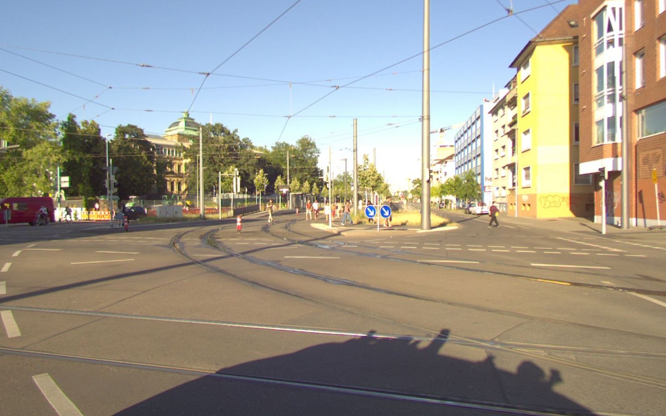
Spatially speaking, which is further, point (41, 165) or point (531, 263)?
point (41, 165)

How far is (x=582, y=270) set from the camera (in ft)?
31.1

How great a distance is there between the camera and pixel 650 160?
24.3 meters

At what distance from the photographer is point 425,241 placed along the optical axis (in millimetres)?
16734

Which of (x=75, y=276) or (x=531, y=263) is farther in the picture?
(x=531, y=263)

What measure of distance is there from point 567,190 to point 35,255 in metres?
38.6

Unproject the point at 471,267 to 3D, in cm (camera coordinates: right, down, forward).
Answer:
(298, 126, 950)

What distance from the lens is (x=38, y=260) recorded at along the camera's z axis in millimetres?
11127

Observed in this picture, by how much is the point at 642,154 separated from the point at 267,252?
76.0 ft

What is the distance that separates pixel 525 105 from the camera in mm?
41539

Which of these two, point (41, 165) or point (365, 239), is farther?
point (41, 165)

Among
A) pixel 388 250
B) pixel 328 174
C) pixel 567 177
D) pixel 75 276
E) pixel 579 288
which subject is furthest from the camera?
pixel 567 177

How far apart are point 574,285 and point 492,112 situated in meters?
63.6

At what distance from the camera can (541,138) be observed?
125ft

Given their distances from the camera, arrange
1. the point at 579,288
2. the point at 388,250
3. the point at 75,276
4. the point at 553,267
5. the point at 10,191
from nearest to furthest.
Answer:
the point at 579,288, the point at 75,276, the point at 553,267, the point at 388,250, the point at 10,191

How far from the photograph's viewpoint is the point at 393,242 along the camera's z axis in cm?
1593

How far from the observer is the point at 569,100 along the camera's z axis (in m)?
37.7

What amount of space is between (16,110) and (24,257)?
67.2m

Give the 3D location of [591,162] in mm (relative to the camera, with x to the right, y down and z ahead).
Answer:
(16650, -2875, 28923)

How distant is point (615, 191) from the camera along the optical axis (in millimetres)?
28042

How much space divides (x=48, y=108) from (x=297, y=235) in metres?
71.0

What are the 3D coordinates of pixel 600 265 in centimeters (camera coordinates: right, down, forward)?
(594, 125, 1003)

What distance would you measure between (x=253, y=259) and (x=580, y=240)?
1370 centimetres
